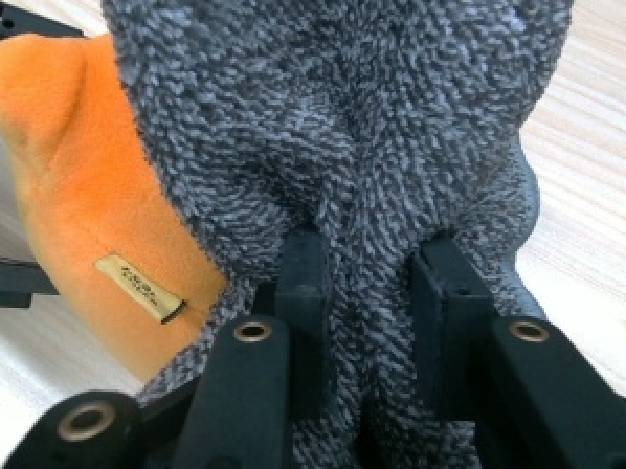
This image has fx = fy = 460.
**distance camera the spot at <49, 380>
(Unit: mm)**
Approximately 178 mm.

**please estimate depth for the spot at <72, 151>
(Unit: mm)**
Approximately 99 mm.

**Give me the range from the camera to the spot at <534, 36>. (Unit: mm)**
Approximately 78 mm.

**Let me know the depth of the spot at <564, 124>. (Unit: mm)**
Approximately 236 mm.

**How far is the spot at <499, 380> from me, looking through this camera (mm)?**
Approximately 64 mm.

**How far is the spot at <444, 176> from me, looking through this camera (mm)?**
Approximately 82 mm.

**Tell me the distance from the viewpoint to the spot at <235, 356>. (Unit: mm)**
Approximately 63 mm.

